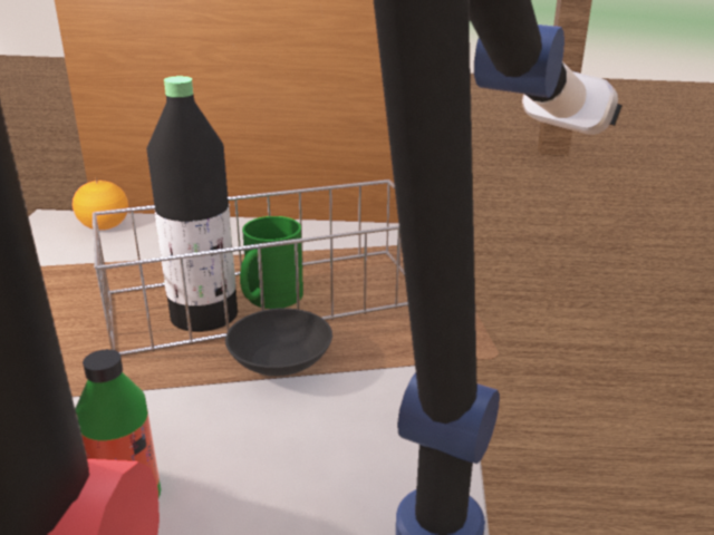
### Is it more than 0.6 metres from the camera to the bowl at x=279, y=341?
yes

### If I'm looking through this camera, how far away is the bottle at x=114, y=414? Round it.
The camera is 0.61 metres from the bottle at x=114, y=414.

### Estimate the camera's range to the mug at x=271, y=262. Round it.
It's 0.94 metres away.

